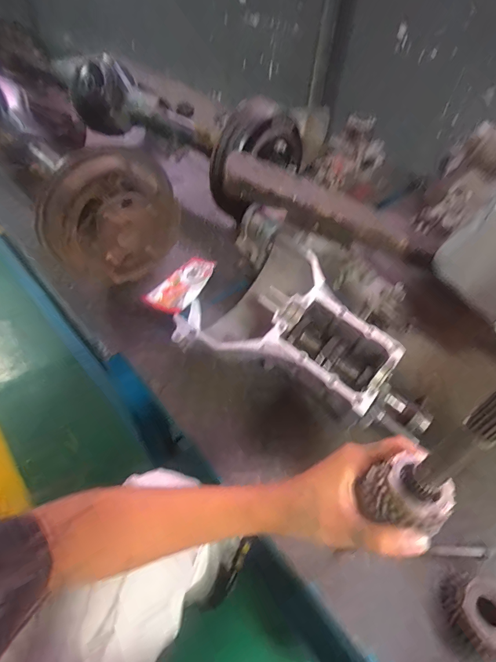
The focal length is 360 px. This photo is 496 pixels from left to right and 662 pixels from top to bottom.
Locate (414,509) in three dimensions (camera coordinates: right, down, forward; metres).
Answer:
(0.125, 0.134, 0.269)

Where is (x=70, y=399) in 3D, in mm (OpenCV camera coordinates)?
(-316, 123, 640)

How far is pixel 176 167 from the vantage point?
1.35m

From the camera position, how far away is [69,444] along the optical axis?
2.140ft

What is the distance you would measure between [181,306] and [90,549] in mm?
441

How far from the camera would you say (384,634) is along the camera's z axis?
407 millimetres

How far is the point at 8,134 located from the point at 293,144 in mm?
769

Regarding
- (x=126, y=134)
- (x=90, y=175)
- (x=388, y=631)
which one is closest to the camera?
(x=388, y=631)

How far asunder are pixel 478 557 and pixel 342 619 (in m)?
0.20

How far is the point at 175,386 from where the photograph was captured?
0.60 meters

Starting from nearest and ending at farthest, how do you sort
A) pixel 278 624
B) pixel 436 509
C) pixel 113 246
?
pixel 436 509, pixel 113 246, pixel 278 624

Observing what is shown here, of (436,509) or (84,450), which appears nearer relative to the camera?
(436,509)

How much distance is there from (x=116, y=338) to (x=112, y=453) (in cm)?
24.7

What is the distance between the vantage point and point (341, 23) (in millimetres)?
2231

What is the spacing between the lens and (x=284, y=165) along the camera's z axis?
86.1 cm

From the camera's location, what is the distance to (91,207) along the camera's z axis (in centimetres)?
63.3

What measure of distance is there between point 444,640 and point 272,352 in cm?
38.9

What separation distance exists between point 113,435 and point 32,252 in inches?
15.10

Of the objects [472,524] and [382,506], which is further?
[472,524]

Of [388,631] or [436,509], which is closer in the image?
[436,509]

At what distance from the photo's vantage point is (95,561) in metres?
0.37

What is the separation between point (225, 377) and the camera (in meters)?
0.60

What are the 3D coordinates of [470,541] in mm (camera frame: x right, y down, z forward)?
(293, 276, 471)
